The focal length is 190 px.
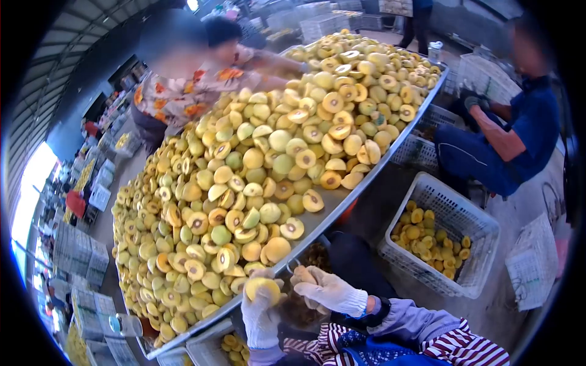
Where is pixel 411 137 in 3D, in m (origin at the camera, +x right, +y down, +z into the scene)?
(0.613, -0.219, 0.814)

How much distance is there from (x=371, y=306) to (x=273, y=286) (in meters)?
0.182

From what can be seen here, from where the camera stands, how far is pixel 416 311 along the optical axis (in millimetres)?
230

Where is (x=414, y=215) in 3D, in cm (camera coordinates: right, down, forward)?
(59.3, 17.0, 76.3)

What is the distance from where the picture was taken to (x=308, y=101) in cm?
58.1

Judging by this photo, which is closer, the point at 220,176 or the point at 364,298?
the point at 364,298

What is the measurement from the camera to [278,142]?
1.937 feet

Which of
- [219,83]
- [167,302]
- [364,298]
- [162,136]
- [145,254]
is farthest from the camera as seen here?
[162,136]

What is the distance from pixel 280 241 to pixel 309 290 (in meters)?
0.247

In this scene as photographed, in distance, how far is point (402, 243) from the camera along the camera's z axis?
0.698m

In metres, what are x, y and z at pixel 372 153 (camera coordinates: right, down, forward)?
(0.242, -0.081, 0.527)

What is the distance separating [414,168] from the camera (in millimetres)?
955

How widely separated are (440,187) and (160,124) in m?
1.535

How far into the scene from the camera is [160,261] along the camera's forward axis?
18.40 inches

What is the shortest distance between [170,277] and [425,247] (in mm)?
1033

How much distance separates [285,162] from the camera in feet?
1.917

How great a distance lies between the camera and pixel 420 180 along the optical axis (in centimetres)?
69.4

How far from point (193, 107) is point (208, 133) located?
32.7 centimetres

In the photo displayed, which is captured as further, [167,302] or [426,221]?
[426,221]

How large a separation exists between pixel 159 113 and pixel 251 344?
1.081m

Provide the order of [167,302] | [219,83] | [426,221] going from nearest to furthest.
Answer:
[167,302] < [219,83] < [426,221]

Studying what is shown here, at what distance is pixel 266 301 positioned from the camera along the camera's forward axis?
0.285 metres

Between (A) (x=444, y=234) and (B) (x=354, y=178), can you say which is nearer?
(B) (x=354, y=178)
